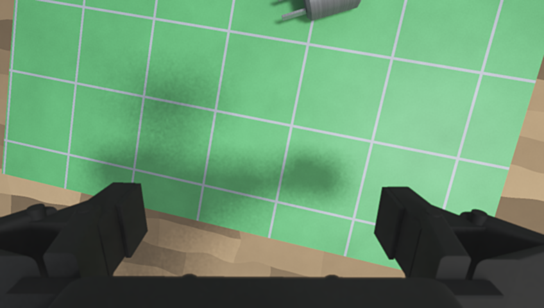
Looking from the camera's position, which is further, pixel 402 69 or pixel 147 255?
pixel 147 255

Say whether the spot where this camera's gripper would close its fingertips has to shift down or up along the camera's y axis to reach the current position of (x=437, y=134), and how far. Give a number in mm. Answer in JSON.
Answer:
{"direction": "up", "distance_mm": 36}

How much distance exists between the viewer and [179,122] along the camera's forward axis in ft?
0.728

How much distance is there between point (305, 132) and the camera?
21.0 cm

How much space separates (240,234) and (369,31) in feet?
0.570

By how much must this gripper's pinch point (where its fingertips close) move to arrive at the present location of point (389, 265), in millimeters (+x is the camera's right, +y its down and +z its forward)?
(89, 59, 92)

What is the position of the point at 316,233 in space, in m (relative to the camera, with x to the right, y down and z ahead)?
(0.033, 0.060, 0.217)

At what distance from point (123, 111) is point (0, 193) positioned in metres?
0.137

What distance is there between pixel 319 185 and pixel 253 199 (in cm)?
5.1

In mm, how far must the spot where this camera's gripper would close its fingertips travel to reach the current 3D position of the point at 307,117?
105

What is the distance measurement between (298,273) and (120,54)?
8.49 inches

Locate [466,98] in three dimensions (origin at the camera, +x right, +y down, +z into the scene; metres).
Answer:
(0.129, -0.037, 0.194)

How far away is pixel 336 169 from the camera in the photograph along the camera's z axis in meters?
0.210

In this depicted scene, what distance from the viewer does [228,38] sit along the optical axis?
0.691 ft

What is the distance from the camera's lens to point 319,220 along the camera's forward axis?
8.50 inches

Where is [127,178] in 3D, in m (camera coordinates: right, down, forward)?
(-0.115, 0.019, 0.233)

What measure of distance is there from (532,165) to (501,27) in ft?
0.306

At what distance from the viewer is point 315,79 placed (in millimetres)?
206

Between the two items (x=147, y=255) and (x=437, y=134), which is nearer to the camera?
(x=437, y=134)

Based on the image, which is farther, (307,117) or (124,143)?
(124,143)

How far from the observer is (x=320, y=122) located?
20.8 centimetres

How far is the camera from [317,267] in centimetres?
22.0

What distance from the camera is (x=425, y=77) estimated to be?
196 millimetres

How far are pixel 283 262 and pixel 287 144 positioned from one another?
0.299 ft

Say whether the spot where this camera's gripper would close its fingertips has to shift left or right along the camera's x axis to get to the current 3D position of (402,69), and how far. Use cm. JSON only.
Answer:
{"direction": "right", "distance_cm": 9.2}
